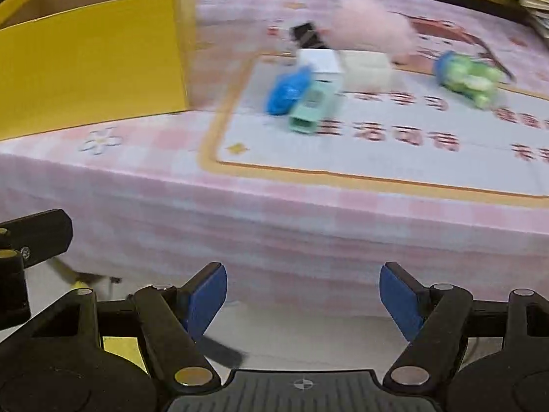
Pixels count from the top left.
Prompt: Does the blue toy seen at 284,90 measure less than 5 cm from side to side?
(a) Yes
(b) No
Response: (a)

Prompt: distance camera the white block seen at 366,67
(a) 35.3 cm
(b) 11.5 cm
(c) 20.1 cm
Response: (a)

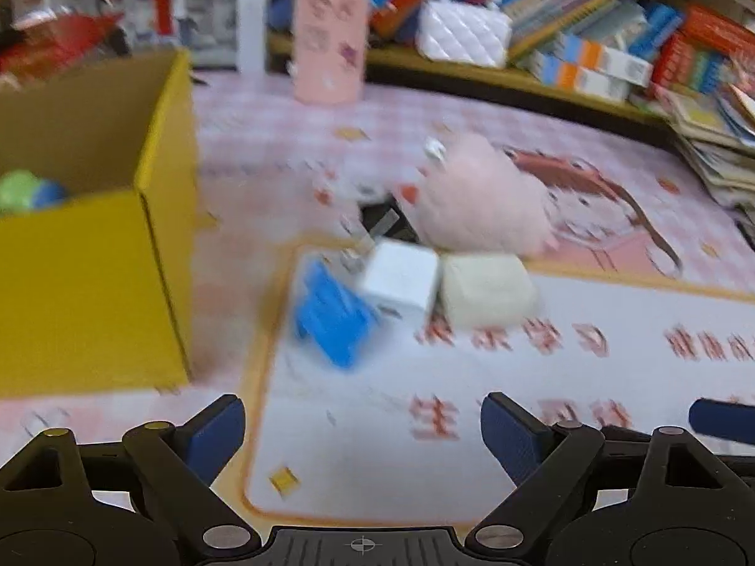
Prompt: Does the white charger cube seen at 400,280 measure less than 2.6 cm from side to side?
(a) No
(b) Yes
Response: (a)

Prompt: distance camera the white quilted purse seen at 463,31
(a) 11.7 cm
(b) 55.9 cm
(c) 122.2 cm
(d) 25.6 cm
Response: (b)

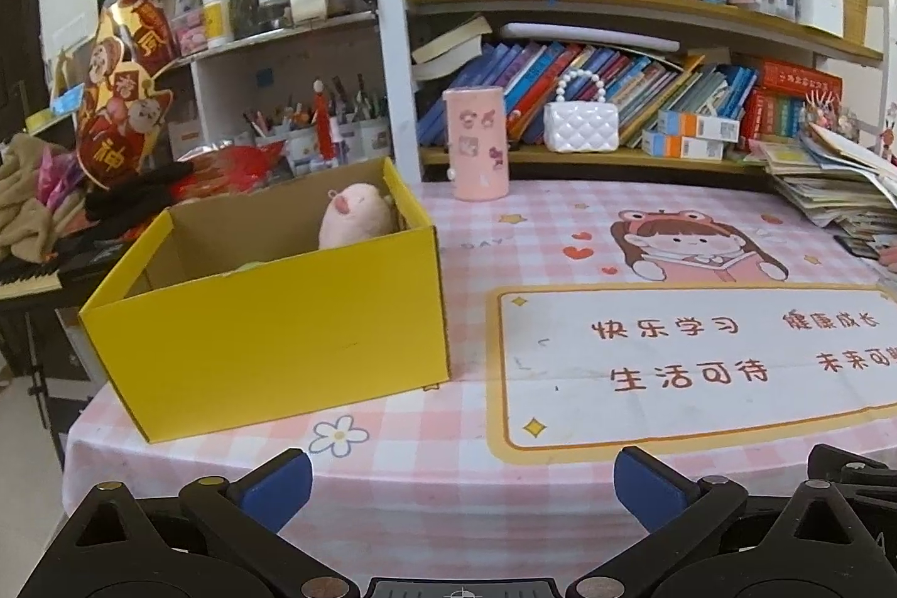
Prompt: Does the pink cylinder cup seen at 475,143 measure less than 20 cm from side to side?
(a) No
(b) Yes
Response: (b)

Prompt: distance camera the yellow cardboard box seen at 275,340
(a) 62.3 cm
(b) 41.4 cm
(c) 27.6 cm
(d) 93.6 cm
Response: (c)

